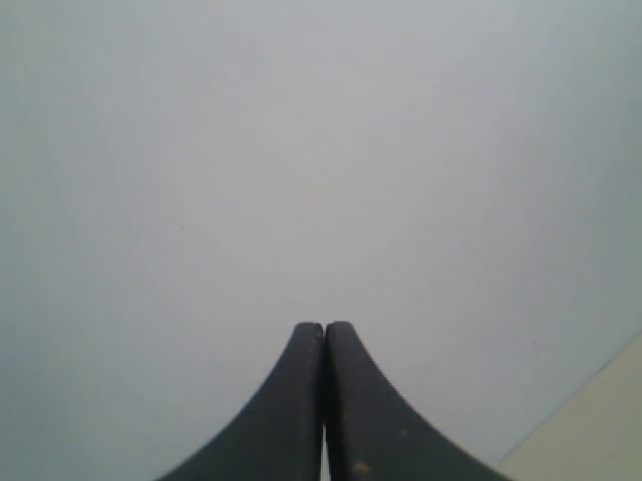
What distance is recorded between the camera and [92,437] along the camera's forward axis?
2.106 feet

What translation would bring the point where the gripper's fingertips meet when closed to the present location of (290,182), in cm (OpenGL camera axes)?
(-3.8, 8.1, -49.1)

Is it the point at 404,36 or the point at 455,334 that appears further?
the point at 455,334

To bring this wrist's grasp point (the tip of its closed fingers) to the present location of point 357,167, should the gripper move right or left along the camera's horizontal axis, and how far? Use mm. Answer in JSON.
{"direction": "right", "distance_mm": 46}

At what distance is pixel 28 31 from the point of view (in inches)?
23.02

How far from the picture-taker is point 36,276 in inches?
24.56

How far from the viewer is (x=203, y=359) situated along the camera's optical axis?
2.052 ft

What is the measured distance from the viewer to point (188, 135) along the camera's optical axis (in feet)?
1.977

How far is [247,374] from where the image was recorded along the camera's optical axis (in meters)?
0.628

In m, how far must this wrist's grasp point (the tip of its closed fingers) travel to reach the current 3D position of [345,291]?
0.552

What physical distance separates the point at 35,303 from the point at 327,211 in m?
0.384

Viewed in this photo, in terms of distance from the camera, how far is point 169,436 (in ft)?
2.111

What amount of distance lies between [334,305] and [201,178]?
0.233m

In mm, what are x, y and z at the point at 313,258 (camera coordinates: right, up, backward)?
(-8, -46, -617)

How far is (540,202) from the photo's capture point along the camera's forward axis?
25.44 inches

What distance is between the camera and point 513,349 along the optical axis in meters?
0.661

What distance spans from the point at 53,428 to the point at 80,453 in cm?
4.8

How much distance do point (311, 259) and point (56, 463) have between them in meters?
0.426

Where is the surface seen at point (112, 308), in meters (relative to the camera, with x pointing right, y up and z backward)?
(-0.260, -0.109, -0.625)

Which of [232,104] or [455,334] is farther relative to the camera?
[455,334]

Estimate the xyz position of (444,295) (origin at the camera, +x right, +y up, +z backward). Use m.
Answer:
(0.167, -0.099, -0.662)

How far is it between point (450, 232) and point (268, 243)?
0.791 feet

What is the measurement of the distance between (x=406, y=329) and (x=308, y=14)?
0.421m

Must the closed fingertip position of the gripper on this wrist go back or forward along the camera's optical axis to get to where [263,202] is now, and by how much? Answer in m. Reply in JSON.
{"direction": "forward", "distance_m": 0.492}
